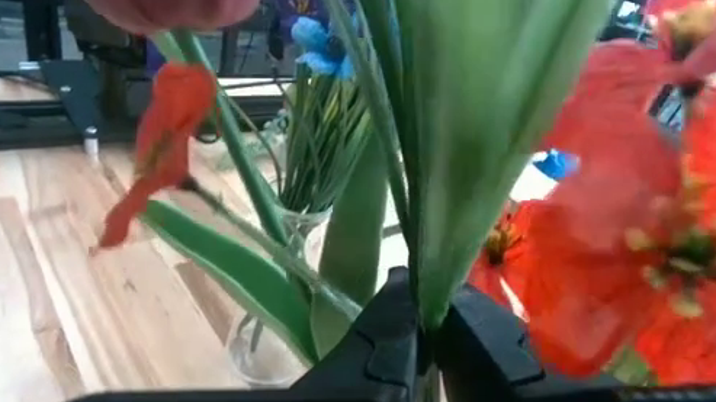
I need to know: is the green stem located at 466,134 over 3.1 cm from the camera?
Answer: Yes.
I need to know which is nearer the camera, the spot at 297,171 or the spot at 387,334. Reply in plain English.
Answer: Closer: the spot at 387,334
quick check: the spot at 477,113 or the spot at 211,321 closer to cam? Reply in plain English.
Answer: The spot at 477,113 is closer to the camera.
How far from the camera would you say the spot at 446,190 is? Reply in plain English.
Answer: The spot at 446,190 sits about 8.1 cm away.
